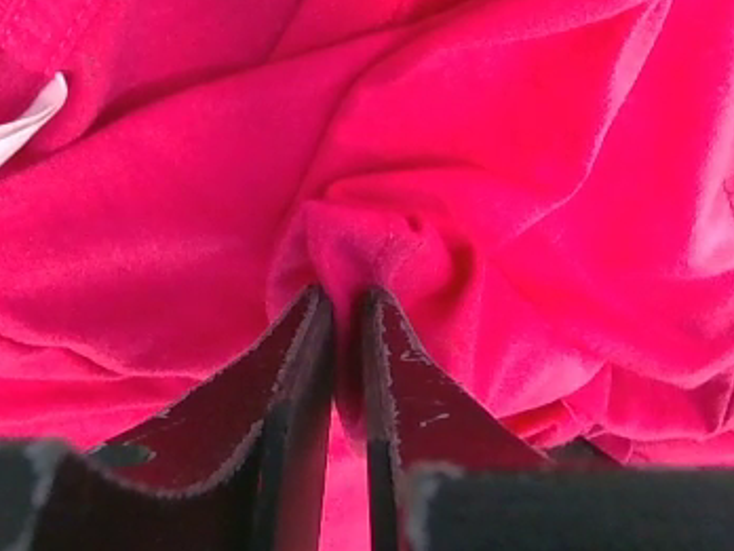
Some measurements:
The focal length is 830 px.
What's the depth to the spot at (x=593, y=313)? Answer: 19.3 cm
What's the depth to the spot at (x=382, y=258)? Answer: 15.6 cm
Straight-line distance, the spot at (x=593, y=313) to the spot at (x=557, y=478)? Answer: 16.6 cm
